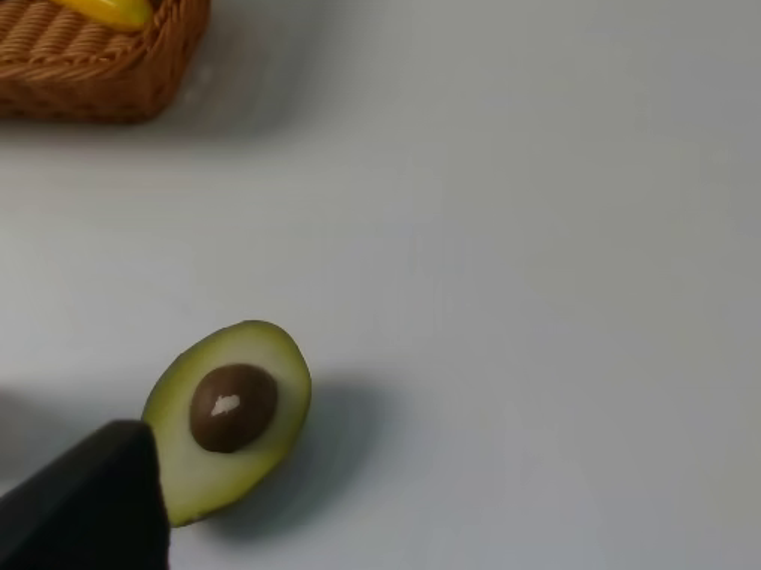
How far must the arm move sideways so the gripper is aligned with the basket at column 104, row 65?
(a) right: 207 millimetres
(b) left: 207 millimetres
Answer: b
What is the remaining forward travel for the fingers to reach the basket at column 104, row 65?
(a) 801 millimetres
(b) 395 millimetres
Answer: b
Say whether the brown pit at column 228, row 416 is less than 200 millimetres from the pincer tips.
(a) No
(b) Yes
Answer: a
